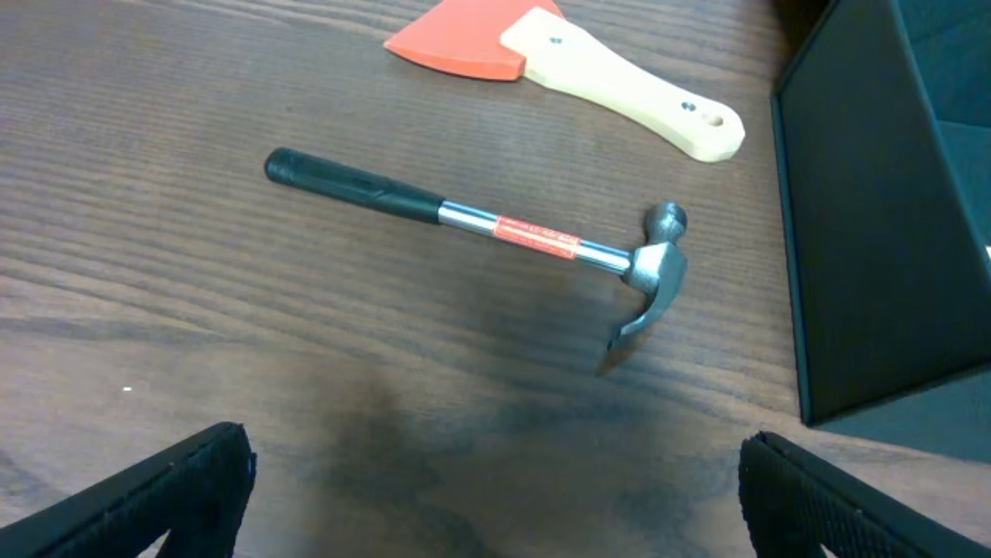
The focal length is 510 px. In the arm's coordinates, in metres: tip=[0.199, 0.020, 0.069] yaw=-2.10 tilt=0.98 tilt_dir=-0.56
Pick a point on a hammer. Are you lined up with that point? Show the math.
Hammer: at (652, 268)
Going straight down, the gripper lands at: (486, 504)
Gap right in the picture ≈ 0.063 m
Gap up in the picture ≈ 0.083 m
Picture right, in the arm's axes = (cos(yaw), sin(yaw)) = (cos(-2.10), sin(-2.10)) = (-0.505, -0.863)
Picture up, in the arm's axes = (-sin(yaw), cos(yaw)) = (0.863, -0.505)
Move = gap right × picture right + gap up × picture up = 0.063 × (-0.505, -0.863) + 0.083 × (0.863, -0.505) = (0.040, -0.096) m
Target = tip + move = (0.199, 0.020) + (0.040, -0.096) = (0.239, -0.076) m
Distance to move = √(0.040² + (-0.096)²) = 0.104 m
Lined up (within 0.02 m)? 0.104 ≥ 0.02, so no
